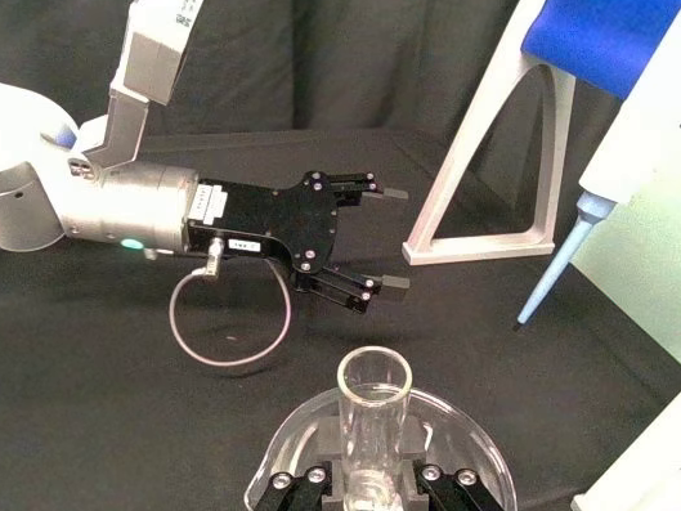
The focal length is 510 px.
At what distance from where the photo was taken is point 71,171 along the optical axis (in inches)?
11.75

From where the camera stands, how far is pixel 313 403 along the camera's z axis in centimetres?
18.1

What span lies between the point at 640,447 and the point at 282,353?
0.795 ft

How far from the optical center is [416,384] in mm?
381

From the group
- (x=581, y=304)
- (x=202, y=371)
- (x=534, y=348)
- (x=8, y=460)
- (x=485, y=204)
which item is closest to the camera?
(x=8, y=460)

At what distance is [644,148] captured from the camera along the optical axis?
0.27 meters

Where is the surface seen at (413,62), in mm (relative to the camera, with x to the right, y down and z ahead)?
(106, -279, 745)

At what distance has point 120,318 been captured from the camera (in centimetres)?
40.8

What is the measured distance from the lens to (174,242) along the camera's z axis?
327mm

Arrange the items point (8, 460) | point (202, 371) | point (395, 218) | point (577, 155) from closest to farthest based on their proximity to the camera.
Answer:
1. point (8, 460)
2. point (202, 371)
3. point (395, 218)
4. point (577, 155)

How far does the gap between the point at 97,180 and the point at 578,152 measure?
0.72 meters

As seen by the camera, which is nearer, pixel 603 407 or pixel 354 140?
pixel 603 407

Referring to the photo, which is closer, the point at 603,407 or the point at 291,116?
the point at 603,407

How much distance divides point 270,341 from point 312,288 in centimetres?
8.9

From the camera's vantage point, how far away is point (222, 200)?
1.108ft

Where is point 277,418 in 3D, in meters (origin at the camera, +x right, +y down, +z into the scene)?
(-0.043, 0.113, 0.344)

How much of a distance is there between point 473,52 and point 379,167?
8.95 inches

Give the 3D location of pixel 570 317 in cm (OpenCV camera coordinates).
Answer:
(20.8, 5.6, 46.0)

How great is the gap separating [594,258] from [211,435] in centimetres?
76.3

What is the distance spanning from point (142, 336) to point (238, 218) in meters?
0.14

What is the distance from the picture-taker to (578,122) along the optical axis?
2.589ft

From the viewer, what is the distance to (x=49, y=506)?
281mm

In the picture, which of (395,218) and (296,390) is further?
(395,218)
